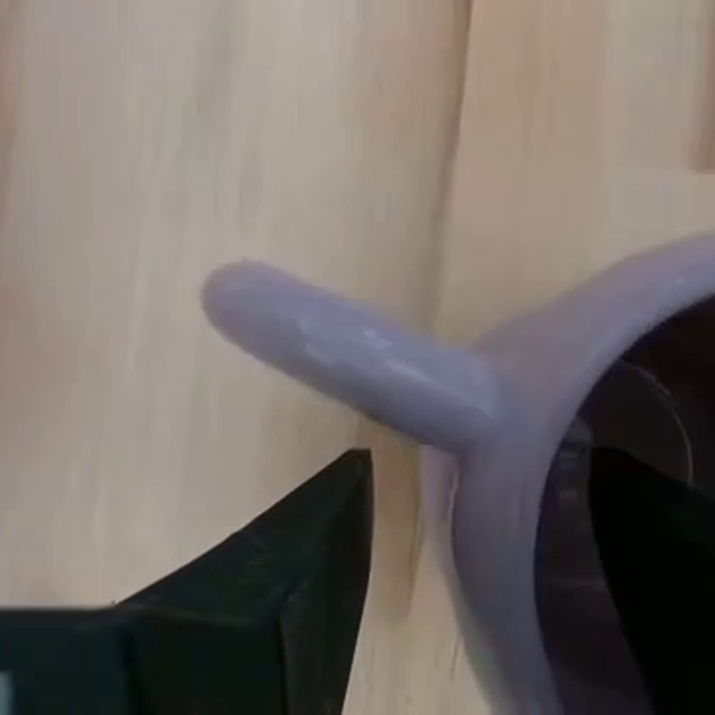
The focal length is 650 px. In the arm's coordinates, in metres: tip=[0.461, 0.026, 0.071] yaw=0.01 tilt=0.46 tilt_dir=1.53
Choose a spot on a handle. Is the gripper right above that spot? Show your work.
Handle: at (422, 386)
Spot straight below the gripper: (489, 470)
Error right in the picture ≈ -0.013 m
Error up in the picture ≈ 0.012 m
Picture right, in the arm's axes = (cos(yaw), sin(yaw)) = (cos(0.01), sin(0.01)) = (1.000, 0.010)
Picture up, in the arm's axes = (-sin(yaw), cos(yaw)) = (-0.010, 1.000)
Move = error right × picture right + error up × picture up = -0.013 × (1.000, 0.010) + 0.012 × (-0.010, 1.000) = (-0.013, 0.012) m
Goal = tip + move = (0.461, 0.026) + (-0.013, 0.012) = (0.448, 0.038) m
Distance to move = √((-0.013)² + 0.012²) = 0.018 m
Lined up (within 0.02 m)? 0.018 < 0.02, so yes
